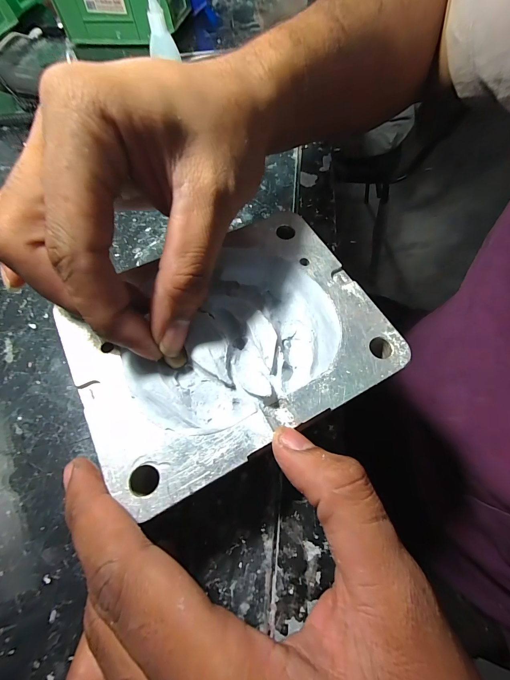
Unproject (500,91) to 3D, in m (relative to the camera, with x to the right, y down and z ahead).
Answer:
(0.176, -0.178, 0.205)

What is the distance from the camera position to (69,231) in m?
0.087

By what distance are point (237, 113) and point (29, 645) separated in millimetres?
226

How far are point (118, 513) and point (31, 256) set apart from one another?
0.299ft

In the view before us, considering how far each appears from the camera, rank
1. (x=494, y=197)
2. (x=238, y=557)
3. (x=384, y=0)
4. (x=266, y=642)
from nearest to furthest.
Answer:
(x=266, y=642) → (x=238, y=557) → (x=384, y=0) → (x=494, y=197)

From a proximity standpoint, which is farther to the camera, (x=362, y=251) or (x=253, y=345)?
(x=362, y=251)

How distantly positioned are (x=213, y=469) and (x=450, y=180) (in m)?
1.810

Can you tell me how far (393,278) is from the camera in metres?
1.195

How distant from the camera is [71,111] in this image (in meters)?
0.083

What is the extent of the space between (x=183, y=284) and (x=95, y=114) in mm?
56

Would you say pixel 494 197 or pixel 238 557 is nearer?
pixel 238 557

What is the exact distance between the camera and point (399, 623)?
76mm

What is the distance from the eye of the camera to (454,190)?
142.0 centimetres

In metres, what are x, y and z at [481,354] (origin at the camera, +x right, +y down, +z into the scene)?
(0.175, 0.011, 0.221)

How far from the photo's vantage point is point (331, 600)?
88 millimetres

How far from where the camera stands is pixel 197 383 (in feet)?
0.404

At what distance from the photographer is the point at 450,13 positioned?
0.629ft

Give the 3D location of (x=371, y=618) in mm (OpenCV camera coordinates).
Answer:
(32, 76, 78)

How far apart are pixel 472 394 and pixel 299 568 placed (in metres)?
0.184

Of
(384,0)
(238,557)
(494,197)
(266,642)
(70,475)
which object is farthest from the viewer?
(494,197)

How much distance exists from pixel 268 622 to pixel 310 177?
300mm

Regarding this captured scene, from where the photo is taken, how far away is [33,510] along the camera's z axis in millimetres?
137
